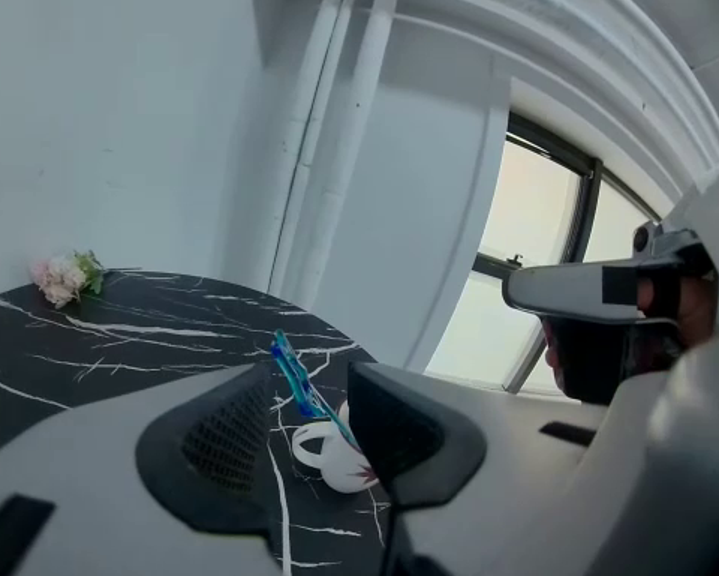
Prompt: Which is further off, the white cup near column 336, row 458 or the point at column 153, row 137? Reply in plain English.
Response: I'd go with the point at column 153, row 137.

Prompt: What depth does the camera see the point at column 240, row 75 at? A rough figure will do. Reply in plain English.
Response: It's about 0.60 m away.

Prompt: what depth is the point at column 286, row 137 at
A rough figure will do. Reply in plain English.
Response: Roughly 0.65 m.

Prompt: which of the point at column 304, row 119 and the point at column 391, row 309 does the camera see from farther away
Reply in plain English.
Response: Farther: the point at column 391, row 309

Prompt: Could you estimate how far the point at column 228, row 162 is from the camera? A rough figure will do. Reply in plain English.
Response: I'd estimate 0.78 m.

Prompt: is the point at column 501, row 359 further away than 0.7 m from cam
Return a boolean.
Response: True

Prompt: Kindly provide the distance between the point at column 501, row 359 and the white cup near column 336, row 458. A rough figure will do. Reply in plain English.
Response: My estimate is 1.86 m.

